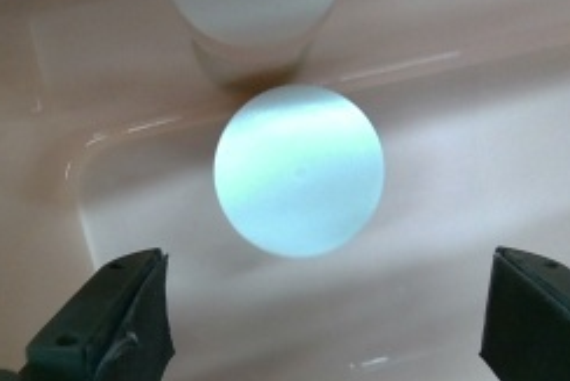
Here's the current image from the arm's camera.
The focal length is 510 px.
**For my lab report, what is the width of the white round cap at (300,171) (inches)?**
1.5 in.

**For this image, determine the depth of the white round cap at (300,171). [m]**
0.117 m.

